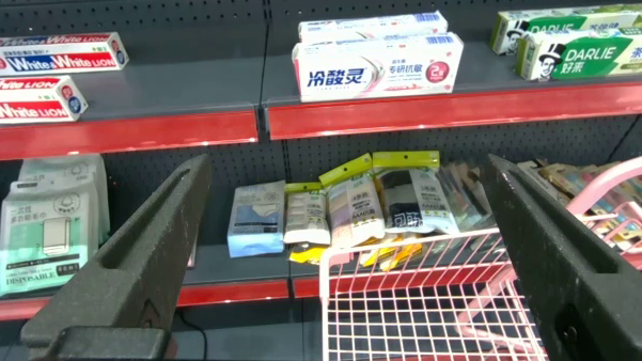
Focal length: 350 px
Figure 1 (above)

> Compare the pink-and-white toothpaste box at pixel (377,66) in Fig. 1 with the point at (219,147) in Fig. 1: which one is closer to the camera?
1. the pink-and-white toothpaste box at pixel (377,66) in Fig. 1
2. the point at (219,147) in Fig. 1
1
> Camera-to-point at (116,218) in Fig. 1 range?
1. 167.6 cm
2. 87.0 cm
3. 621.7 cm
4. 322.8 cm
2
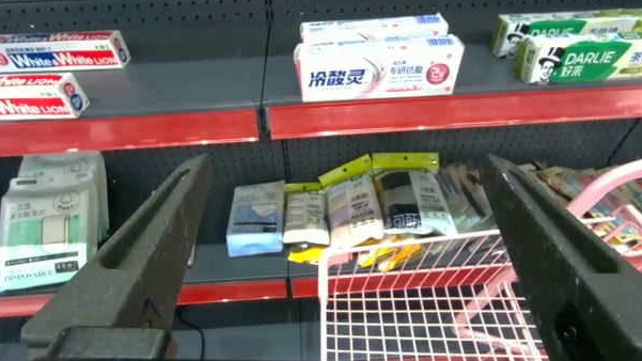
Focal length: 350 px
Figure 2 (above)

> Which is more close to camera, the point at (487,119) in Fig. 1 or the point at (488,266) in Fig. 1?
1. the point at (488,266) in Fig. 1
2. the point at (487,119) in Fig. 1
2
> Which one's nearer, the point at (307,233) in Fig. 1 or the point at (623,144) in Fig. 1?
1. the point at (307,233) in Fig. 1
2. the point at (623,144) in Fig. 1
1
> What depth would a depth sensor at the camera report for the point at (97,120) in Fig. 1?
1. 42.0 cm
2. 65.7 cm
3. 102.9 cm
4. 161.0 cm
1
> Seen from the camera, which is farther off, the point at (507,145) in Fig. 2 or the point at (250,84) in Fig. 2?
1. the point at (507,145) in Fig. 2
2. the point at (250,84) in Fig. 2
1
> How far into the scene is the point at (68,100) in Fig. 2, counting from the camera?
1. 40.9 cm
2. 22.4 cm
1
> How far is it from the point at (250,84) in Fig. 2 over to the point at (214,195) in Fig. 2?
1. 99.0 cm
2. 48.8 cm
2
